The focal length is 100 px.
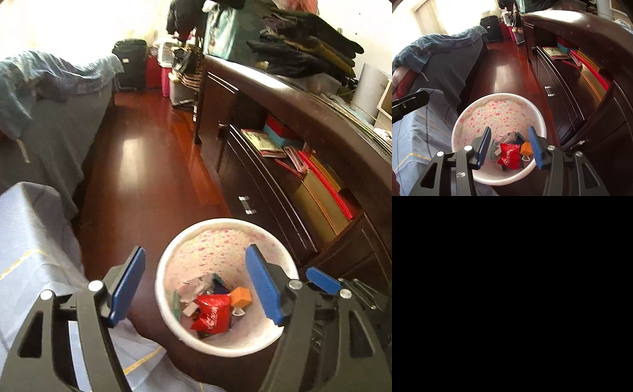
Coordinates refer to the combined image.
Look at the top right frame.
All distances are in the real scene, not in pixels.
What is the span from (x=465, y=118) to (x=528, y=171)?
0.204 m

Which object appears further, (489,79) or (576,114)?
(489,79)

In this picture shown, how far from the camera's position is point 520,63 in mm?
1210

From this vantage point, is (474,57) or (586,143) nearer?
(586,143)

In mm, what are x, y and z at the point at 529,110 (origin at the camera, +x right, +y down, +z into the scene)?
(41, 32, 236)

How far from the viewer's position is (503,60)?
134.8 cm

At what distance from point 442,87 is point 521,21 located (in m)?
1.315

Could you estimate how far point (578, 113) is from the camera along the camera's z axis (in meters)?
0.260

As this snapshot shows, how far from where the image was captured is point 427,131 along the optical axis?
0.632 ft

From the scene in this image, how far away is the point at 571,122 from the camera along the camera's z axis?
1.007 ft

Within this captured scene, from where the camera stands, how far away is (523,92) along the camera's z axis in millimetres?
856

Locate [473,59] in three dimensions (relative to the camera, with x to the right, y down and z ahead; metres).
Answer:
(-0.475, -0.480, 1.063)

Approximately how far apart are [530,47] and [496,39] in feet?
5.539

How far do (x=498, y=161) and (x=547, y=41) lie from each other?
2.485 feet

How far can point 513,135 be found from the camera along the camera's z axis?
37.8 cm

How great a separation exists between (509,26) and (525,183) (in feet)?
7.771

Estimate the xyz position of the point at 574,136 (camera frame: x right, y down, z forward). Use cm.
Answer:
(22.2, 13.2, 27.8)

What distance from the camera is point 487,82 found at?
3.414 feet

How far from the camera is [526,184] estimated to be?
376 mm

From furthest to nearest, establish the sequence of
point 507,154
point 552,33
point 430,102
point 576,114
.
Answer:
point 552,33 → point 430,102 → point 507,154 → point 576,114

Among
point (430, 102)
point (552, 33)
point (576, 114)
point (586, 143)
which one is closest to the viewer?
point (586, 143)

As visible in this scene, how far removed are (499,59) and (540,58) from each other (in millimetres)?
947

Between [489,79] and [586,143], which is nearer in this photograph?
[586,143]
